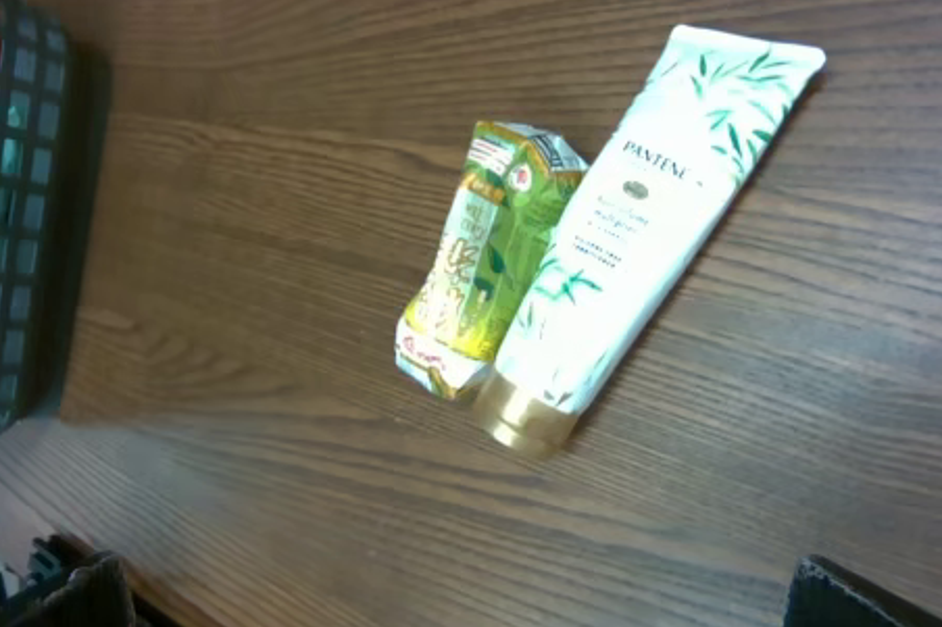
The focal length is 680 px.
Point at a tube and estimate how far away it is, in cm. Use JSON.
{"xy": [699, 126], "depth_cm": 29.4}
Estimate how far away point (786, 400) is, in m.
0.296
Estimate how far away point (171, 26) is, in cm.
53.2
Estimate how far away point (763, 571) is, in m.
0.297
